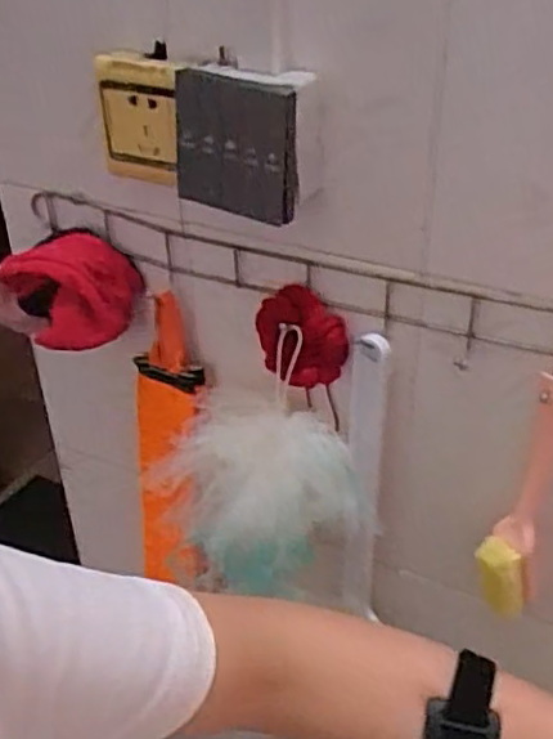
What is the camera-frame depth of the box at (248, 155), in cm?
50.9
